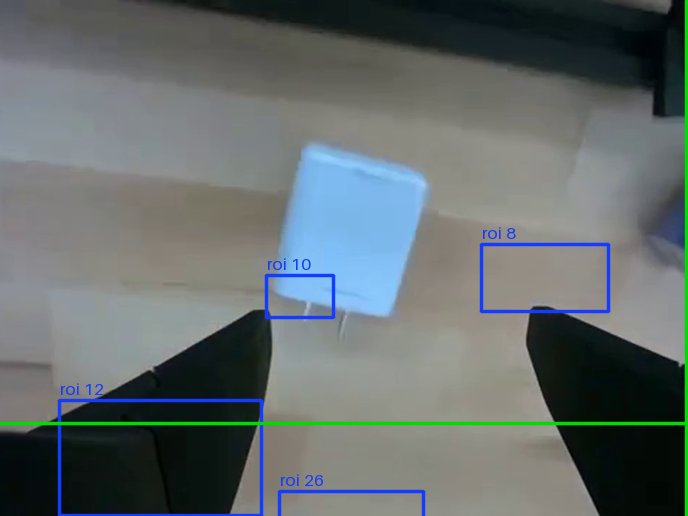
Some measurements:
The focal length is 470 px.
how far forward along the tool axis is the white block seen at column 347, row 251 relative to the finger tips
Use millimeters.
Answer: 34
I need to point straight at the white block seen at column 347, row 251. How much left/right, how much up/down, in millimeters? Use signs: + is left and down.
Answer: (17, -8)
